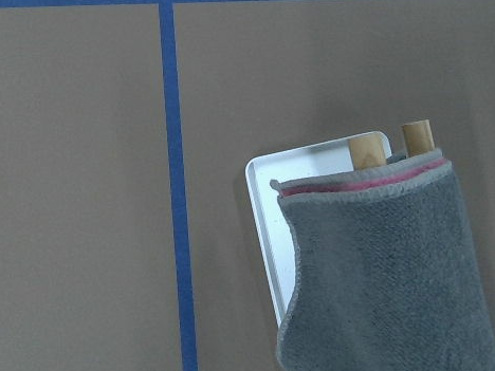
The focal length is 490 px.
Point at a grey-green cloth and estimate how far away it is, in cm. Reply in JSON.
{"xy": [388, 304], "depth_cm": 21.7}
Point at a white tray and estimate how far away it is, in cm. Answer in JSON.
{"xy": [321, 159], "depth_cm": 35.1}
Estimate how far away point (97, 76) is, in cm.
33.6
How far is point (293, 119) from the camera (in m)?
0.353
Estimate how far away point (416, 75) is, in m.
0.370
